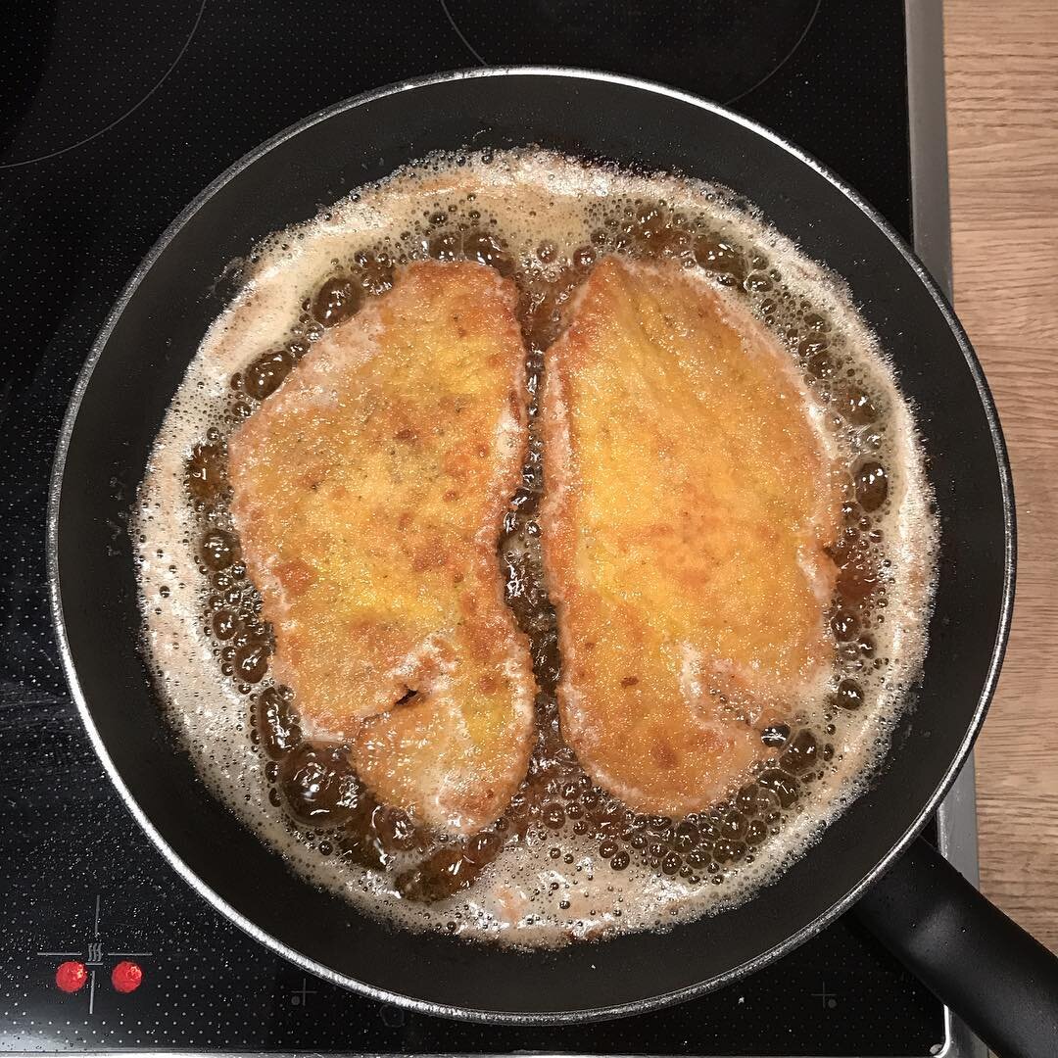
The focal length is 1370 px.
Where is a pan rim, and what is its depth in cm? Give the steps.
Position in the image: (504, 1014)
Edge pixels: (105, 325), (949, 784)
Span in pixels = √((949 - 105)² + (784 - 325)²) = 961 px
Real span ≈ 27.6 cm
Depth = focal length × real span / span in pixels = 1370 × 27.6 / 961 = 39.3 cm
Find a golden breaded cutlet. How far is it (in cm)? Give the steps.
Position in the image: (399, 541)
Edge pixels: (399, 274), (420, 820)
Span in pixels = √((420 - 399)² + (820 - 274)²) = 546 px
Real span ≈ 16.8 cm
Depth = focal length × real span / span in pixels = 1370 × 16.8 / 546 = 42.2 cm
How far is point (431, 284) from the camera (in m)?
0.437
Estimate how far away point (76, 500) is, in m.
0.404
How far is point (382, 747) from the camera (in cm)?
42.0
